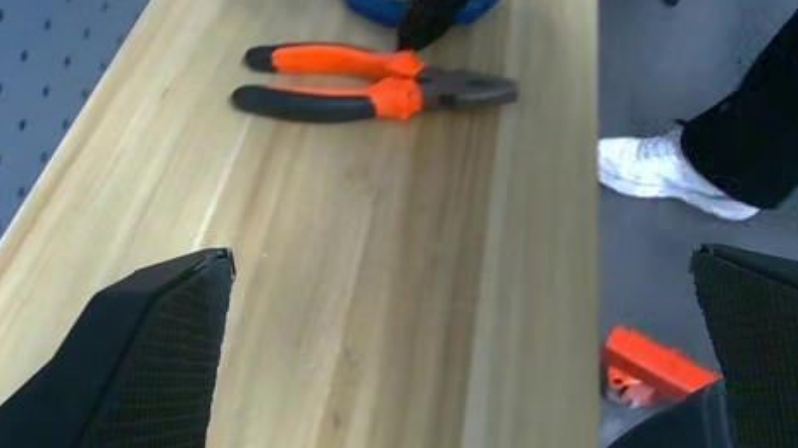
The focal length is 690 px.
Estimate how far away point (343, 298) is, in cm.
30.7
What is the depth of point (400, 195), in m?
0.341
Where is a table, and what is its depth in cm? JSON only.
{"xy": [378, 304], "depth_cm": 30.6}
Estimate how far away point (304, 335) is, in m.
0.297
